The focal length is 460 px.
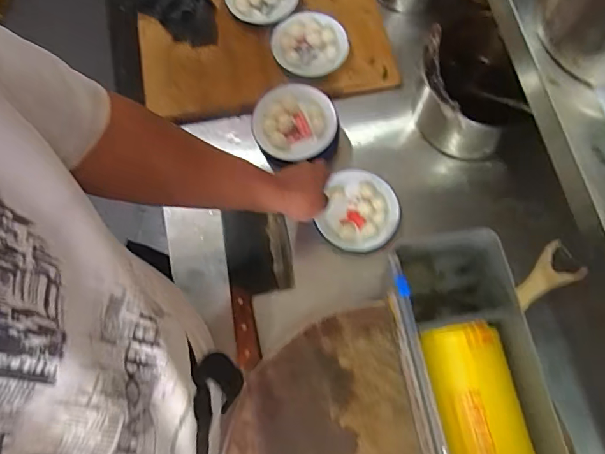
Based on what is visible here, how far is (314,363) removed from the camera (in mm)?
588

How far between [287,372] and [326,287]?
0.645 ft

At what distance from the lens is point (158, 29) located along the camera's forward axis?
32.10 inches

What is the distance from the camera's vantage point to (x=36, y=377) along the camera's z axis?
23.6cm

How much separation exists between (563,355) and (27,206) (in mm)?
723

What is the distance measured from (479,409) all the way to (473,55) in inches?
25.25

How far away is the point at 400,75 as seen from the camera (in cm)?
79.9

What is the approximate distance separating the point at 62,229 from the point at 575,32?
1.869 ft

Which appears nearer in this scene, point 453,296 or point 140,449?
point 140,449

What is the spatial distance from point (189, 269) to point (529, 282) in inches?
21.06

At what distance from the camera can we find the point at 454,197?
865 millimetres

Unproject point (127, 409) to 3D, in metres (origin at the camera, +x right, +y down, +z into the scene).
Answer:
(-0.111, 0.115, 0.289)

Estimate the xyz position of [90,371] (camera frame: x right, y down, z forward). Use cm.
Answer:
(-12.2, 8.3, 26.3)

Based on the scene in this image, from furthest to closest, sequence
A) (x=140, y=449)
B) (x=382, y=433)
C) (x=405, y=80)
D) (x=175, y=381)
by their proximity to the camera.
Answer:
(x=405, y=80) > (x=382, y=433) > (x=175, y=381) > (x=140, y=449)

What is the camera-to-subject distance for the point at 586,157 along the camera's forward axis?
469 mm

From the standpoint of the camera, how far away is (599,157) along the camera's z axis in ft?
1.51

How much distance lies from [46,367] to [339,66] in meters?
0.71

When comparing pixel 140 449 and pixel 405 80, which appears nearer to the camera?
pixel 140 449

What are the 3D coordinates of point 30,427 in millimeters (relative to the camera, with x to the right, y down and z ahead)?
(-144, 106, 241)

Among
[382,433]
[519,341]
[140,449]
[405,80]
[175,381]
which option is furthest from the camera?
[405,80]

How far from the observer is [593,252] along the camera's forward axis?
0.74 meters

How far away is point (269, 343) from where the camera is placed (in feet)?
2.46

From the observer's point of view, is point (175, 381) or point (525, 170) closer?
point (175, 381)
